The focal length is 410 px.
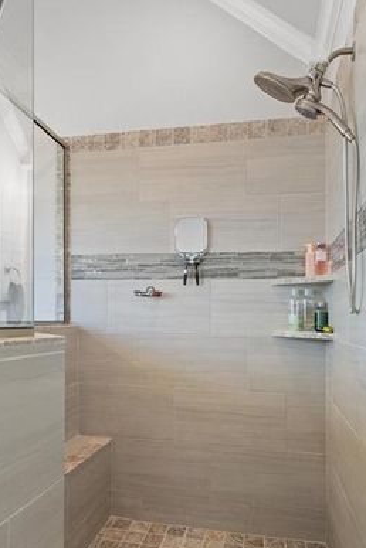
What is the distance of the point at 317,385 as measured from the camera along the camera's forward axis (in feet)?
6.70

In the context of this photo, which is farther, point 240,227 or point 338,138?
point 240,227

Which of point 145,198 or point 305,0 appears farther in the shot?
point 145,198

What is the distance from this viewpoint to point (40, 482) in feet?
2.50

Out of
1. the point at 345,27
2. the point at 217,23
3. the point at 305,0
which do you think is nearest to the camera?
the point at 345,27

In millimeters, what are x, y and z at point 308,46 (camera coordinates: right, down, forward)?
(617, -1105, 2158)

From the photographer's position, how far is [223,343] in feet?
7.08

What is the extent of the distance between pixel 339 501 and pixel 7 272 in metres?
1.54

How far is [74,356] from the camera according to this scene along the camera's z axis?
230cm

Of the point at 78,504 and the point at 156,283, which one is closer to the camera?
the point at 78,504

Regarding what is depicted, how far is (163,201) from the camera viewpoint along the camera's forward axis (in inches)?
90.7

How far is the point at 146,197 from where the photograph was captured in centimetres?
233

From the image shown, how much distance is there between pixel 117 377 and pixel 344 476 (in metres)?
1.27

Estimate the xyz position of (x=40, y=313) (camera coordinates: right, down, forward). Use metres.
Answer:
(-0.80, 0.23, 2.29)

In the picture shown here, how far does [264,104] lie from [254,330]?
117 cm

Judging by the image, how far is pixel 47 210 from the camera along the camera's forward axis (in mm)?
2396

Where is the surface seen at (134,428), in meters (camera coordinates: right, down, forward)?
(-0.27, 0.87, 2.22)

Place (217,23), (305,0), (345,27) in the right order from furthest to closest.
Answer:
1. (217,23)
2. (305,0)
3. (345,27)

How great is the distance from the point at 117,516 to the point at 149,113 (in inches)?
88.6

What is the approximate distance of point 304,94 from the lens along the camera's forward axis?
158 cm

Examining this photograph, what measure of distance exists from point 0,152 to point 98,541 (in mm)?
1827

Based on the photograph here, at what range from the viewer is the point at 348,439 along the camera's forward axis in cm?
147

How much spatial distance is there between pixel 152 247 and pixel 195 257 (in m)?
0.26
